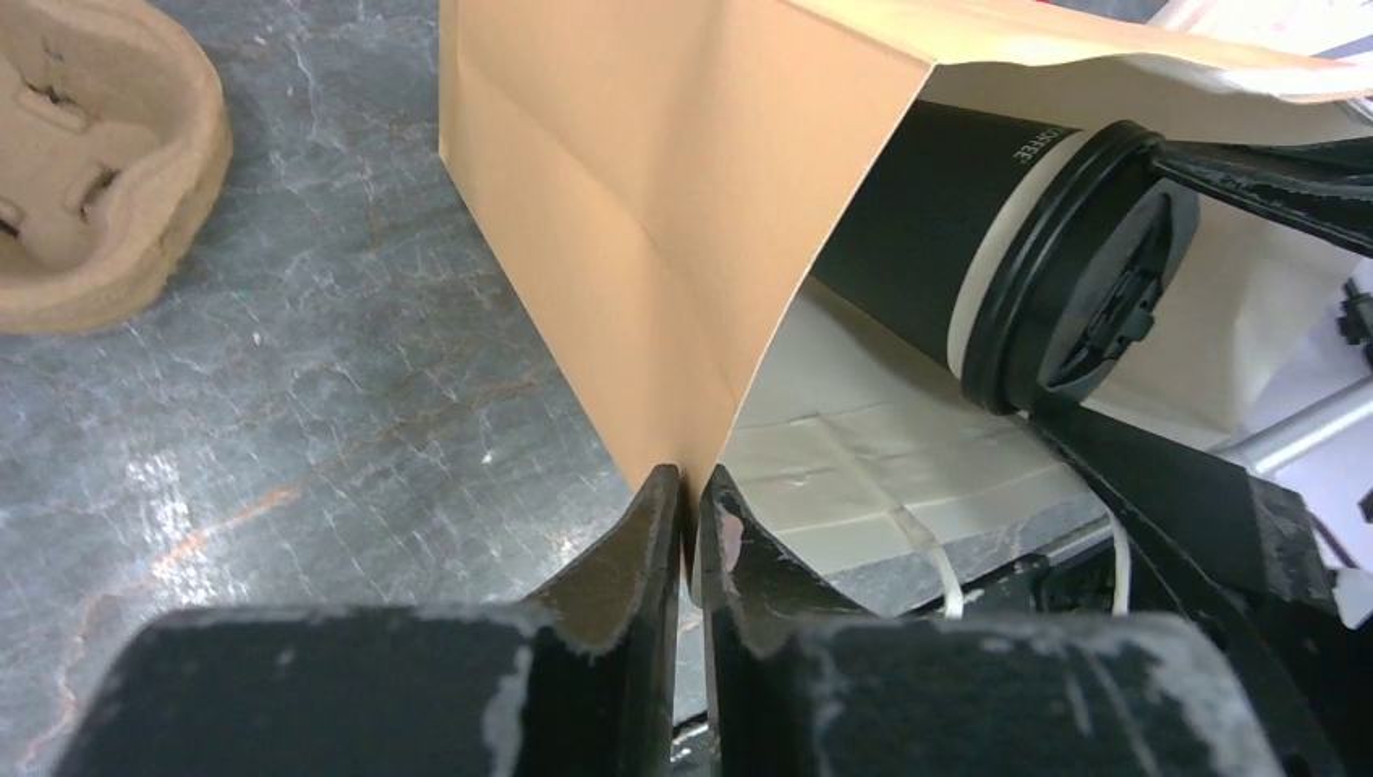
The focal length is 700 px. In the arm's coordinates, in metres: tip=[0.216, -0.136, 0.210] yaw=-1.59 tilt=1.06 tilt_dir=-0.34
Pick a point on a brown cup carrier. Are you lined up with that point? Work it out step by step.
Brown cup carrier: pixel (117, 144)
Where the gripper would land if lowered straight down: (479, 466)
Error right in the image ≈ -0.133 m
Error up in the image ≈ 0.111 m
Image right, in the arm's axes = (cos(yaw), sin(yaw)) = (cos(-1.59), sin(-1.59)) = (-0.019, -1.000)
Image up, in the arm's axes = (-sin(yaw), cos(yaw)) = (1.000, -0.019)
Move = error right * image right + error up * image up = -0.133 * (-0.019, -1.000) + 0.111 * (1.000, -0.019) = (0.114, 0.131) m
Target = tip + move = (0.216, -0.136) + (0.114, 0.131) = (0.330, -0.005) m
Length of the move = sqrt(0.114^2 + 0.131^2) = 0.174 m
Lined up (within 0.02 m)? 0.174 >= 0.02, so no
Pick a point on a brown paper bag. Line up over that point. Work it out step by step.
Brown paper bag: pixel (669, 128)
Where the gripper would land if lowered straight down: (479, 466)
Error right in the image ≈ -0.014 m, ignoring height (the point only appears right of the landing spot because of the viewpoint)
Error up in the image ≈ 0.066 m
Image right, in the arm's axes = (cos(yaw), sin(yaw)) = (cos(-1.59), sin(-1.59)) = (-0.019, -1.000)
Image up, in the arm's axes = (-sin(yaw), cos(yaw)) = (1.000, -0.019)
Move = error right * image right + error up * image up = -0.014 * (-0.019, -1.000) + 0.066 * (1.000, -0.019) = (0.066, 0.013) m
Target = tip + move = (0.216, -0.136) + (0.066, 0.013) = (0.282, -0.123) m
Length of the move = sqrt(0.066^2 + 0.013^2) = 0.067 m
Lined up before moving (within 0.02 m)? 0.067 >= 0.02, so no
